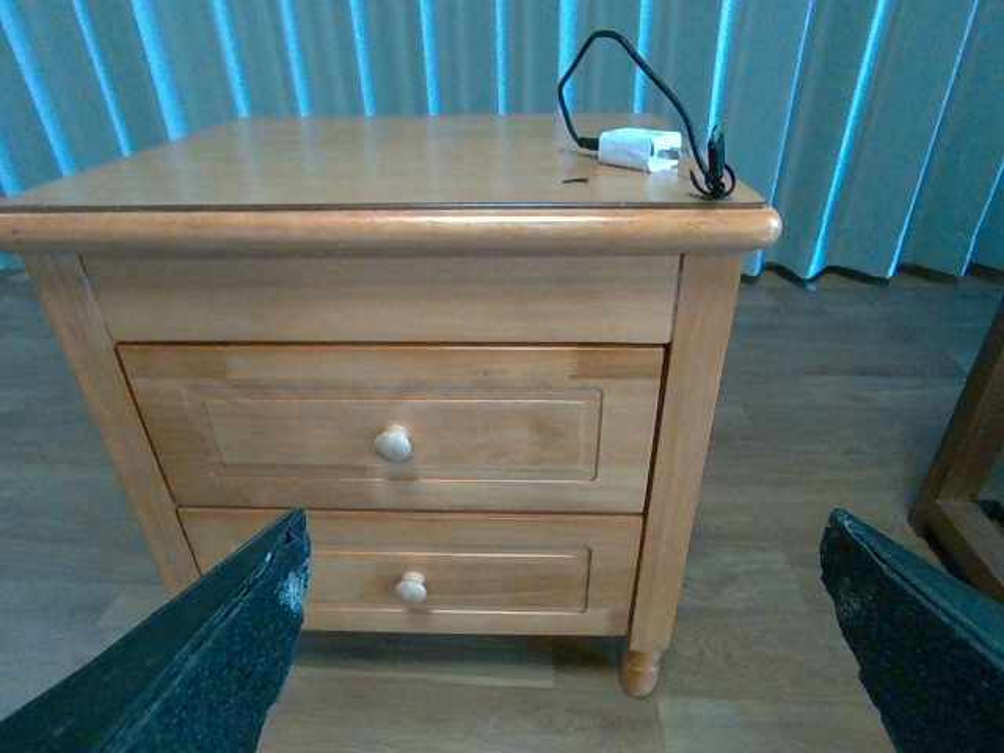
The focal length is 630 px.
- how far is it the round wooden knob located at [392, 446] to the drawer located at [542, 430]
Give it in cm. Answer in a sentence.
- In the real scene, the round wooden knob located at [392, 446] and the drawer located at [542, 430] are separated by 10.6 centimeters, point to point.
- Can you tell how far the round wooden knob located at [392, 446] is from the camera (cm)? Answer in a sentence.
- Looking through the camera, the round wooden knob located at [392, 446] is about 43.9 centimeters away.
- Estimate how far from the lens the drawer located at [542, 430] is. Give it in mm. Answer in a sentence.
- Seen from the camera, the drawer located at [542, 430] lies at a depth of 448 millimeters.
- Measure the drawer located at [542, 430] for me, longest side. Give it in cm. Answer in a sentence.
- The estimate for the length of the drawer located at [542, 430] is 37.2 centimeters.
